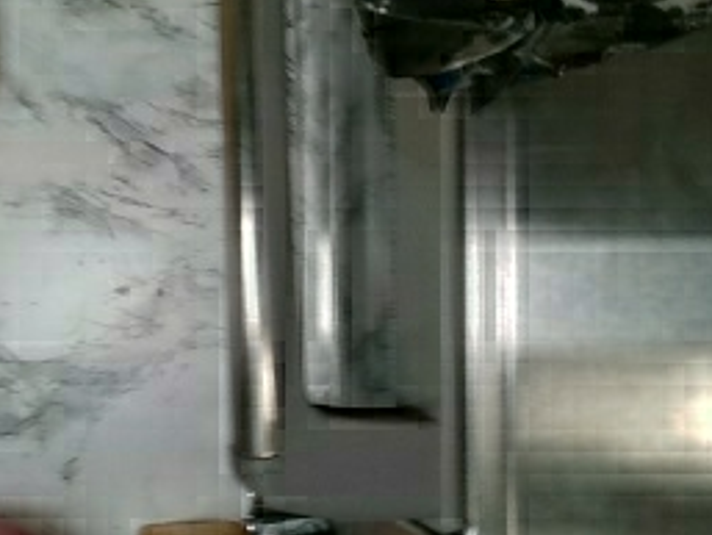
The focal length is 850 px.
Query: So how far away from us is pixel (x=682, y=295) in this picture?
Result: About 23.8 centimetres
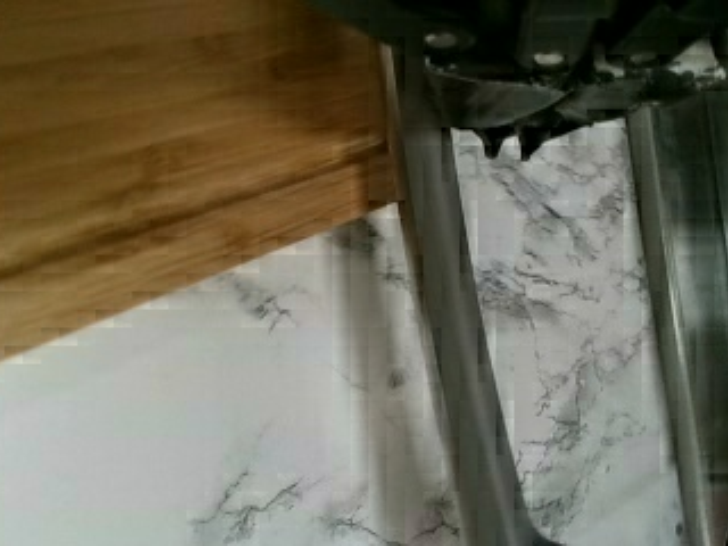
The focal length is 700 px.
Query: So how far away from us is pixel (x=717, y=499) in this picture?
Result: About 31.2 centimetres
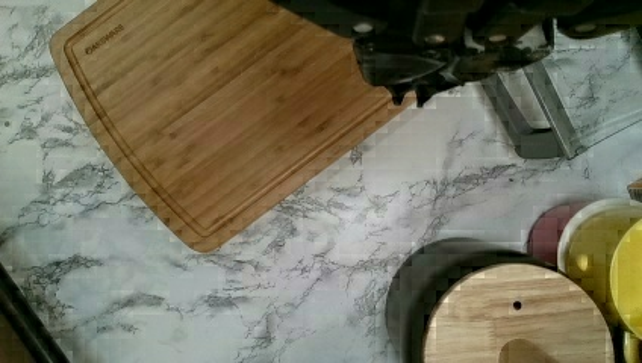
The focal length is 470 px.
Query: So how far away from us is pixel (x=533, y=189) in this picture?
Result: About 51.1 centimetres
